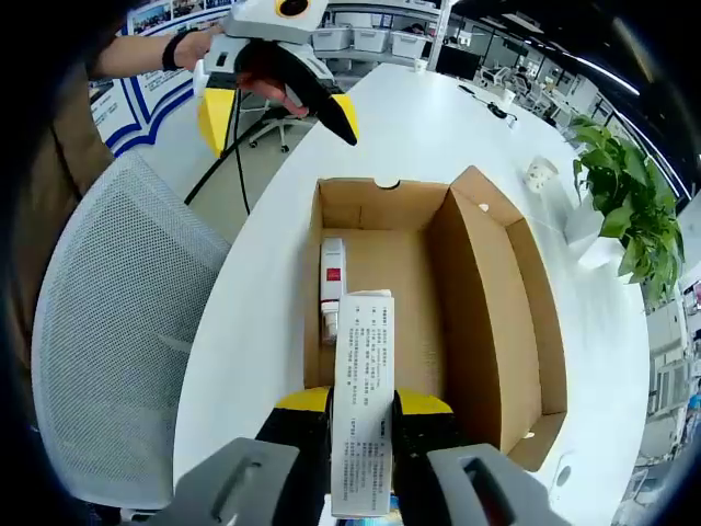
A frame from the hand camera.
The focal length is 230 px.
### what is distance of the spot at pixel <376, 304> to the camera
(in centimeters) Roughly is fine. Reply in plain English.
That's 11 centimeters.

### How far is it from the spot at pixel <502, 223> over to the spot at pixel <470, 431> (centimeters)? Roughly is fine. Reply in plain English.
I'd say 29 centimeters.

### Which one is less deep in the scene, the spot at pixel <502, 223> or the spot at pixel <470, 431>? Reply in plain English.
The spot at pixel <470, 431>, it seems.

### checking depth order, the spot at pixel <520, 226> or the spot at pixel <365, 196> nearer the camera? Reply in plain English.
The closer one is the spot at pixel <365, 196>.

